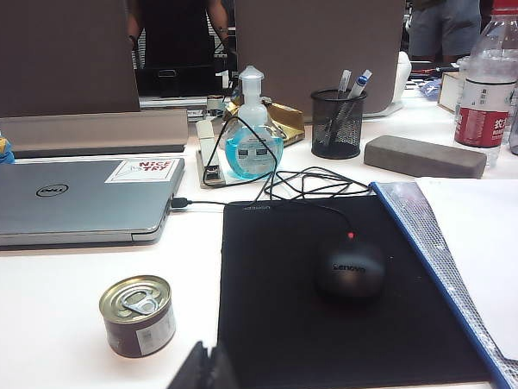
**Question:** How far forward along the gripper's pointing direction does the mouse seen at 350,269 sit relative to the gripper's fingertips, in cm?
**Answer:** 19.4 centimetres

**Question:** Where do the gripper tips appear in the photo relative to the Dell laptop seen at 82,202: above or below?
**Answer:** Below

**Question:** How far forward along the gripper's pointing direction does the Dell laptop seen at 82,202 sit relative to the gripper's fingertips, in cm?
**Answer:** 35.3 centimetres

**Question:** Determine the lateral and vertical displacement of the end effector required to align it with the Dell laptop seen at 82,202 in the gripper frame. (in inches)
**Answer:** Left: 8.0 inches, then down: 6.7 inches

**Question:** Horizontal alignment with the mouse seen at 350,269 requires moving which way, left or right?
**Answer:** Right

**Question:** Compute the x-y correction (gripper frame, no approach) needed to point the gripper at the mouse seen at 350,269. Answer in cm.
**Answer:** Right: 9.2 centimetres, then down: 13.7 centimetres

